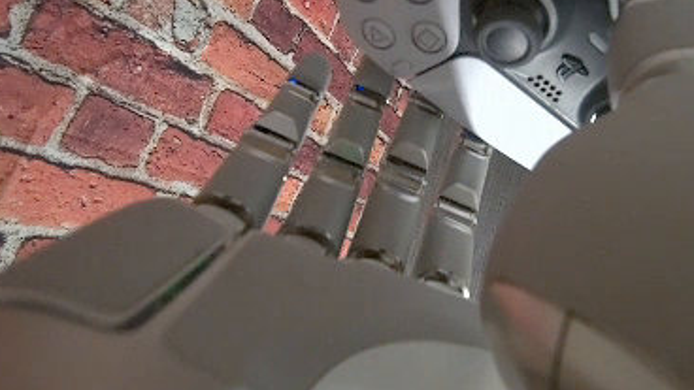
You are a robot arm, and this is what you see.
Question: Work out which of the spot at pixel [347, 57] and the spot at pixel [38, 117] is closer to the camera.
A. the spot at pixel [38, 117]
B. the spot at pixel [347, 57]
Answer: A

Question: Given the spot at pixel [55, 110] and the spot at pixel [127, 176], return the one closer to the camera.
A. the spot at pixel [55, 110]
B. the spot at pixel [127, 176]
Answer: A

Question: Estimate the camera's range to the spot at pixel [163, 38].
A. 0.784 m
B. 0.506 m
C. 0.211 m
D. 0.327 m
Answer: B

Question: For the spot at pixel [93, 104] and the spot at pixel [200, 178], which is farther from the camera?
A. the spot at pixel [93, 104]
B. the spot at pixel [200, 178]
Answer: B

